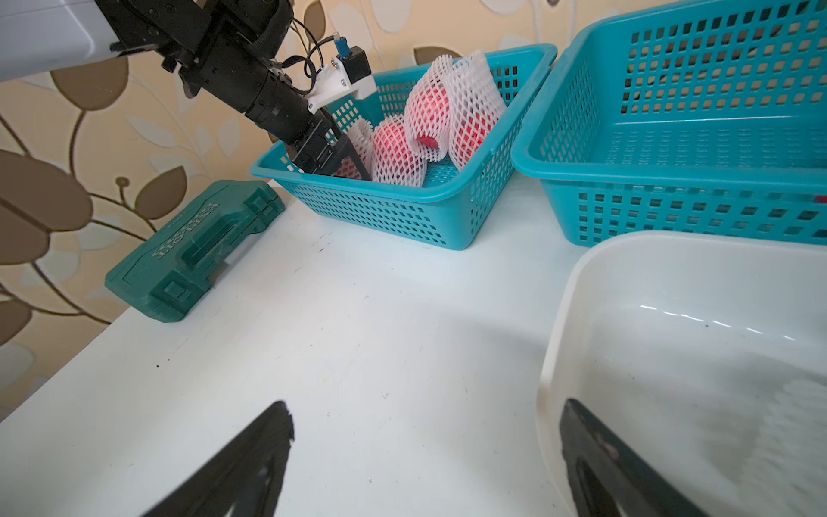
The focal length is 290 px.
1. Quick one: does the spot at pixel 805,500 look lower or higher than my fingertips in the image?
In the image, the spot at pixel 805,500 appears lower than the fingertips.
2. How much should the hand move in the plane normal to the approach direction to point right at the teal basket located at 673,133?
Move 27.7 centimeters to the right and 5.6 centimeters up.
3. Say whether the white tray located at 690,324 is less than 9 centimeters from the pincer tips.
no
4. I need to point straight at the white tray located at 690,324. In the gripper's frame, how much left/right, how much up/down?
In the gripper frame, pointing the fingers straight at the white tray located at 690,324 calls for a shift of 18.3 centimeters to the right and 4.0 centimeters down.
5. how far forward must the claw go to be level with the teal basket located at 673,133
The teal basket located at 673,133: 28.0 centimeters.
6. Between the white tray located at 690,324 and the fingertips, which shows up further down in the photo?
In the photo, the fingertips appear further down.
